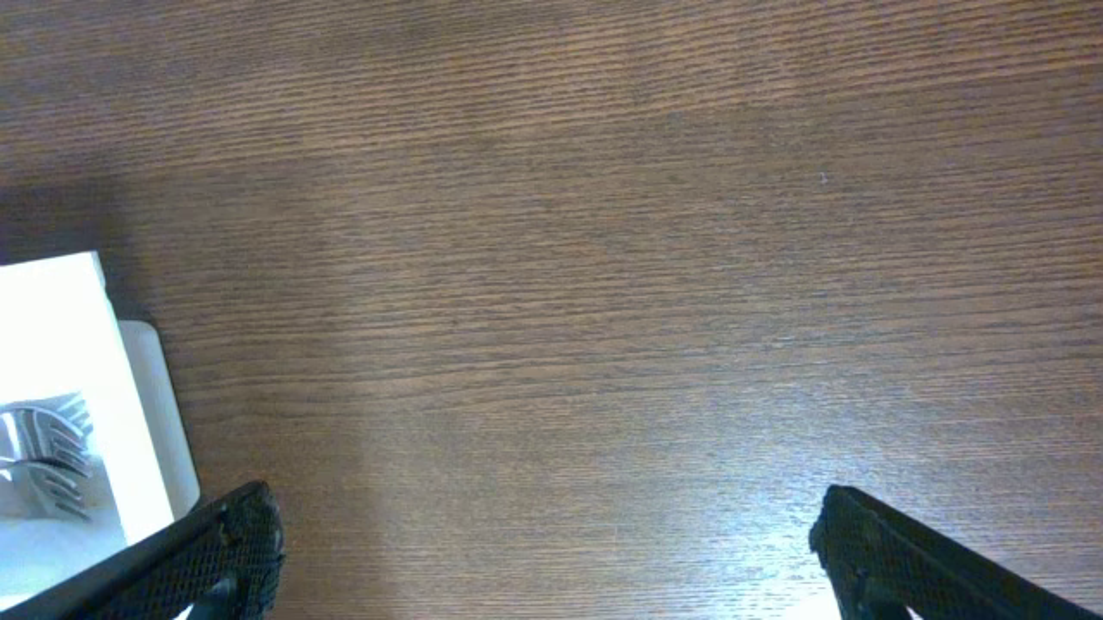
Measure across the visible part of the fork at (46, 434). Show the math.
Real size ≈ 2.2 cm
Edges: (43, 462), (49, 411)
Apparent size = √((49 - 43)² + (462 - 411)²) = 51 px
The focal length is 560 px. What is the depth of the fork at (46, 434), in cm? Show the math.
Depth = focal length · real size / apparent size = 560 · 2.2 / 51 = 24.2 cm
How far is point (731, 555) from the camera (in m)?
0.227
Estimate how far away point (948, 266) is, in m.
0.205
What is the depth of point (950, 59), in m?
0.195
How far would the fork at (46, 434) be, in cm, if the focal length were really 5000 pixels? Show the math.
Depth = focal length · real size / apparent size = 5000 · 2.2 / 51 = 215.7 cm
